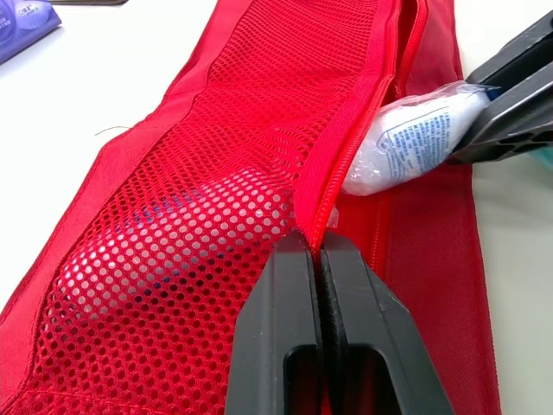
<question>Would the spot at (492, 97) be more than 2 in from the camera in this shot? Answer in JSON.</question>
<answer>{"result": true}</answer>
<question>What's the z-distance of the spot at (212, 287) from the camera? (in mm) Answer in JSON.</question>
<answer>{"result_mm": 112}</answer>
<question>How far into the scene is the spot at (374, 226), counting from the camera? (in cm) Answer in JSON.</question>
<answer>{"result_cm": 13.8}</answer>
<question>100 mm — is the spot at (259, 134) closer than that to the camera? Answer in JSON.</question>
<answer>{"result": false}</answer>
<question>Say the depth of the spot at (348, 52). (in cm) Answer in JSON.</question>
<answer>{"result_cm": 17.8}</answer>
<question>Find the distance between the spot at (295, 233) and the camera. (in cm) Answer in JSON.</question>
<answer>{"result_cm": 9.6}</answer>
